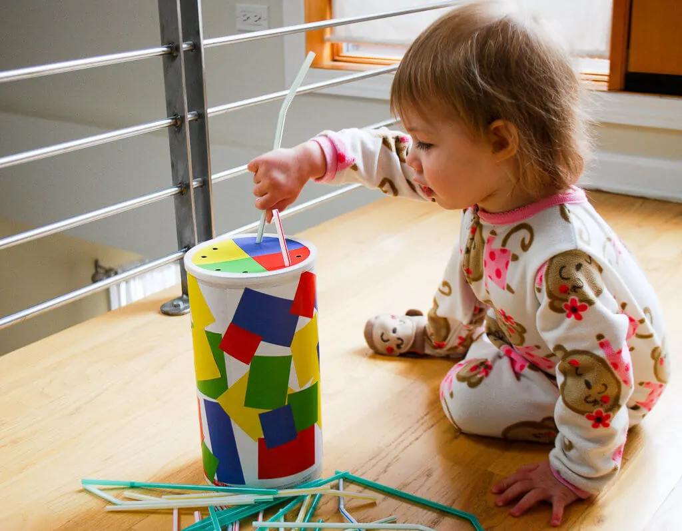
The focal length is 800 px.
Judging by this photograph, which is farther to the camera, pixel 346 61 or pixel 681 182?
pixel 346 61

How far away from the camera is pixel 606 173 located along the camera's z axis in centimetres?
219

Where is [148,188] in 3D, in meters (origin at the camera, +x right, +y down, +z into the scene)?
(-0.76, -0.30, 3.13)

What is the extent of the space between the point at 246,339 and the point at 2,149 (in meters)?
3.07

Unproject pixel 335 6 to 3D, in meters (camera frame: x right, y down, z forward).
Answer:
(-0.02, -0.85, 2.61)

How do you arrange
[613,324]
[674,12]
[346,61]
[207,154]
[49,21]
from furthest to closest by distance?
[49,21] > [346,61] > [674,12] > [207,154] > [613,324]

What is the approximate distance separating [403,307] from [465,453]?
462mm

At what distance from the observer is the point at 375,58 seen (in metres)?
2.61

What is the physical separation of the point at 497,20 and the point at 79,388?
797 millimetres

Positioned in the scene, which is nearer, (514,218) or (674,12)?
(514,218)

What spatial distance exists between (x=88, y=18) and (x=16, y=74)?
2071 millimetres

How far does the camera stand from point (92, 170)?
129 inches

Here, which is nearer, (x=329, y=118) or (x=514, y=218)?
(x=514, y=218)

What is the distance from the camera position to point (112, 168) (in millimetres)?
3205

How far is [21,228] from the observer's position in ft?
12.4

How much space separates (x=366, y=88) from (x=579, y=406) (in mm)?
1820

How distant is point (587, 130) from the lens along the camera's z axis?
0.96m

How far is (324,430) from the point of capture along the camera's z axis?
3.57 ft

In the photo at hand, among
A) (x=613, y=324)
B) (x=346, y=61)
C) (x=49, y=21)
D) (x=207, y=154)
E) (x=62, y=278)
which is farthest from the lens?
(x=62, y=278)

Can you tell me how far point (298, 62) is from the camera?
2629mm

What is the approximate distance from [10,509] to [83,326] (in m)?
0.51

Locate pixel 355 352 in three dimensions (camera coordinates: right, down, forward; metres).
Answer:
(0.02, 0.14, 1.30)

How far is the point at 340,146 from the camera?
106cm
